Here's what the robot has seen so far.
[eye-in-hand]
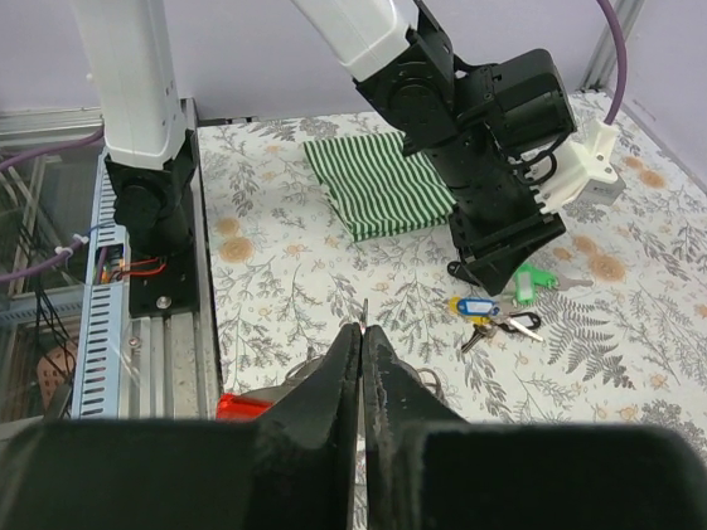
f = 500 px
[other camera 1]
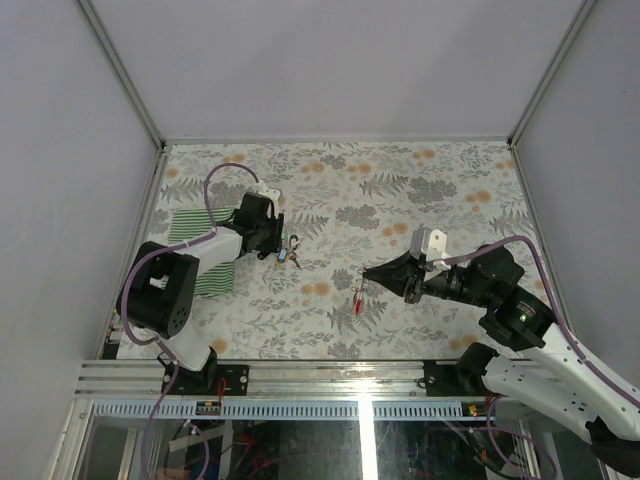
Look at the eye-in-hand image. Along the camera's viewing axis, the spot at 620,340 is 530 millimetres out.
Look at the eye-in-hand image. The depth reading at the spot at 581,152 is 423 millimetres.
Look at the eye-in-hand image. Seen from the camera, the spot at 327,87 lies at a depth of 812 millimetres.
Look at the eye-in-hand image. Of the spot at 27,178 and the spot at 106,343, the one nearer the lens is the spot at 106,343.
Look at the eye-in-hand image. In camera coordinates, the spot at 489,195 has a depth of 421 millimetres.
